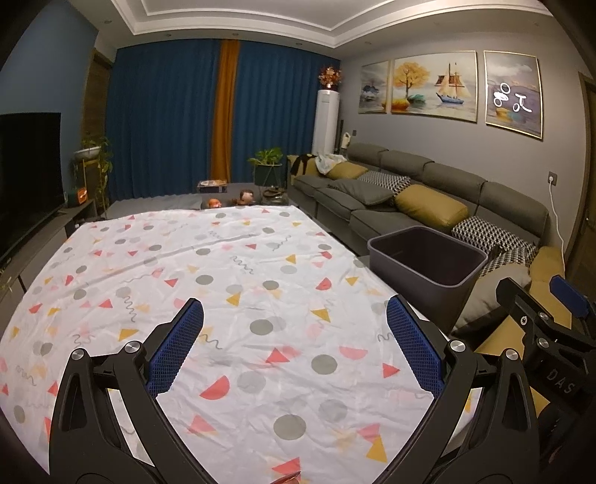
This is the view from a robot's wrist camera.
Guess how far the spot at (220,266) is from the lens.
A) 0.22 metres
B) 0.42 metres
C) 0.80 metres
B
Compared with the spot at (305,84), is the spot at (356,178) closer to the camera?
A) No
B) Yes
B
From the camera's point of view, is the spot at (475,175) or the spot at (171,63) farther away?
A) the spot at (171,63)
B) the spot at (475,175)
A
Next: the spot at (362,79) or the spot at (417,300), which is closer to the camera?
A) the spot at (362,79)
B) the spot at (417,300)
B
